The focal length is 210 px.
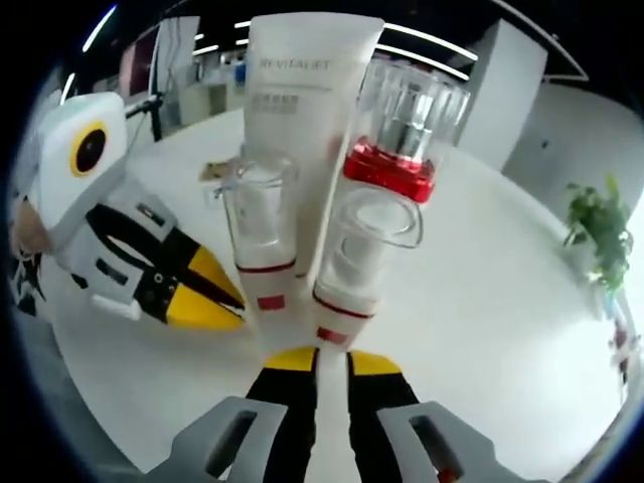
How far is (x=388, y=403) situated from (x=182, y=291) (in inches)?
4.39

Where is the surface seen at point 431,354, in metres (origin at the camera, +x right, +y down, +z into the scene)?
(0.084, 0.088, 0.155)

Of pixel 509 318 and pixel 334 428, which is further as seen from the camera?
pixel 509 318

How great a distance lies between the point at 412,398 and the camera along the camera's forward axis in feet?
0.204

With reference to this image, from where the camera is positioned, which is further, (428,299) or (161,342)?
(428,299)

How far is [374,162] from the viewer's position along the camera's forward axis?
0.248 ft

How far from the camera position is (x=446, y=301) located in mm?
196

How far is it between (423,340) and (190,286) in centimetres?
18.4

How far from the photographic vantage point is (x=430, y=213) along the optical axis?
0.992 feet

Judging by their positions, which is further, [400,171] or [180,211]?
[180,211]

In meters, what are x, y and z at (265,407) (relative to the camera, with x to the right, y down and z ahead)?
(-0.022, 0.050, 0.053)

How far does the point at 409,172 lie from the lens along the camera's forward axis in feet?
0.243

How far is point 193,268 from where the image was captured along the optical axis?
10.9cm

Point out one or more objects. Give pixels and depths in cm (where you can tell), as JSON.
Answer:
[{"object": "potted plant", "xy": [596, 226]}, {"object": "tall white tube", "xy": [307, 121], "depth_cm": 7.7}]

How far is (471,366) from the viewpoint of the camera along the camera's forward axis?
148 mm

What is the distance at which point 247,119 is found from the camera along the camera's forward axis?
82 millimetres

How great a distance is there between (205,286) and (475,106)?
2.928 meters

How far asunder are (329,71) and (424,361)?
7.85 inches
